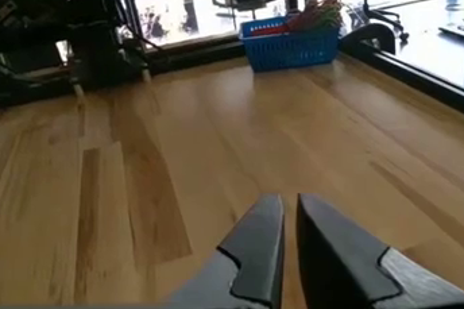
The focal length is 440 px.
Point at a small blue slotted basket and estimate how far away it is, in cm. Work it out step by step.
Position in the image: (293, 50)
Edge pixels: (244, 47), (338, 36)
Span in the image = sqrt((338 - 244)^2 + (47 - 36)^2) = 95 px
True span: about 14.4 cm
Distance from the camera = focal length * true span / span in the image = 440 * 14.4 / 95 = 66.7 cm
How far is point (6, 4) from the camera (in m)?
0.537
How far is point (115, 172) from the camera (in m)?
0.461
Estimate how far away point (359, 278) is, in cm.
6.5
